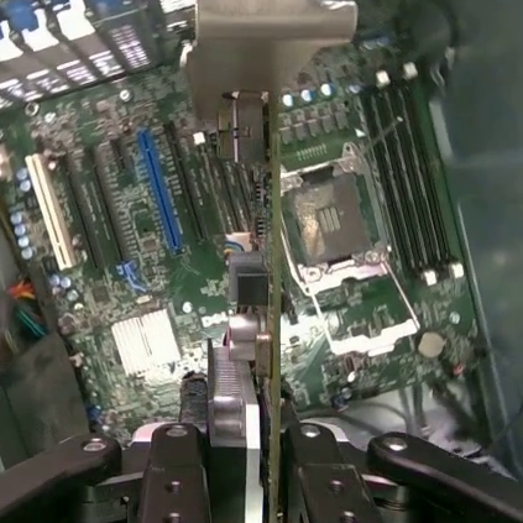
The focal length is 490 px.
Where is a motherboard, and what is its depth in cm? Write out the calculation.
Position in the image: (130, 212)
Edges: (34, 286), (446, 193)
Apparent size = √((446 - 34)² + (286 - 193)²) = 422 px
Physical size ≈ 31.3 cm
Distance = focal length × physical size / apparent size = 490 × 31.3 / 422 = 36.3 cm
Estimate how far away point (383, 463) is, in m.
0.096
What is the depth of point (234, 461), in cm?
10.7
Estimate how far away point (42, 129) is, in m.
0.362
